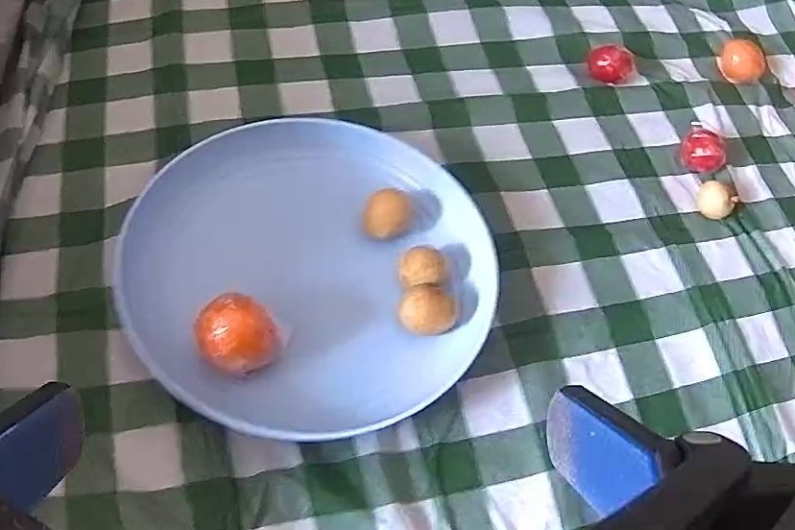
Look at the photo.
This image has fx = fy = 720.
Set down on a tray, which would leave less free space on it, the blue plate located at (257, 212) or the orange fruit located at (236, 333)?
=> the blue plate
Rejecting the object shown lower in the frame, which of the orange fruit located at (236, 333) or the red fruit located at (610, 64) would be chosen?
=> the red fruit
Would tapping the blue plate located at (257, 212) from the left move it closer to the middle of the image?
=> yes
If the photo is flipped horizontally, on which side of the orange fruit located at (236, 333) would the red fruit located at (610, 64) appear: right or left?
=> left
